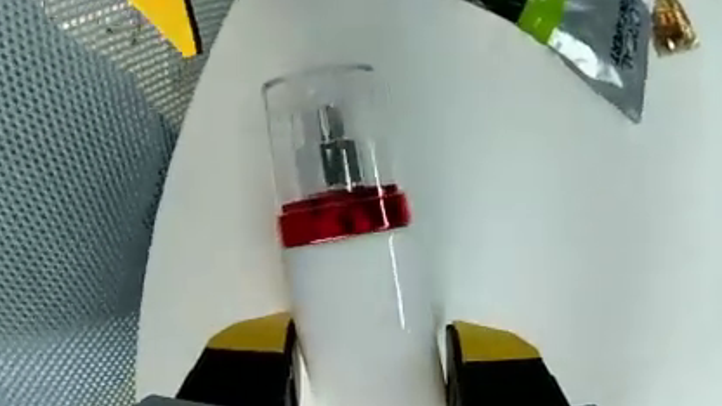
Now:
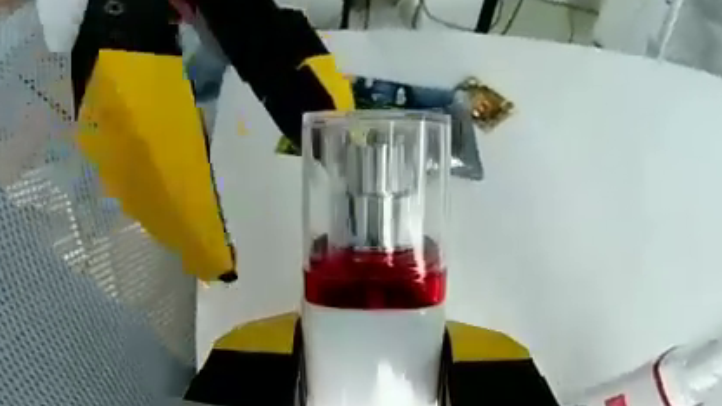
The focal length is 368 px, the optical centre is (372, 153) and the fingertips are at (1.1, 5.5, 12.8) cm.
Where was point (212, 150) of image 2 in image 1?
out of view
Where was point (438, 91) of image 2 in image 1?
out of view
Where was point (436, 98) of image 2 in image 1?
out of view
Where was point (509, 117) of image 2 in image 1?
[687, 51]
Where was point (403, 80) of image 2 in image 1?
out of view
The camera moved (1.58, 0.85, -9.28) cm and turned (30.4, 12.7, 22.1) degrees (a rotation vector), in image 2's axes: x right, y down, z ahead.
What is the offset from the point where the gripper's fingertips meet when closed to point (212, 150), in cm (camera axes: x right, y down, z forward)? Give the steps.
In image 1: out of view, so can't triangulate
Depth ≈ 26.5 cm
Right of the camera ≈ -12.3 cm
Down from the camera ≈ -0.3 cm
From the fingertips = (right, down, depth) − fingertips = (-12.3, -0.3, 26.5) − (1.1, 5.5, 12.8) = (-13.4, -5.8, 13.7) cm
Would closing now pinch that exact spot? no
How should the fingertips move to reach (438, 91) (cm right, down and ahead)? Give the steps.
In image 1: out of view, so can't triangulate
Depth ≈ 34.7 cm
Right of the camera ≈ 6.4 cm
Down from the camera ≈ -6.1 cm
From the fingertips = (right, down, depth) − fingertips = (6.4, -6.1, 34.7) − (1.1, 5.5, 12.8) = (5.3, -11.6, 21.9) cm
Would closing now pinch that exact spot? no
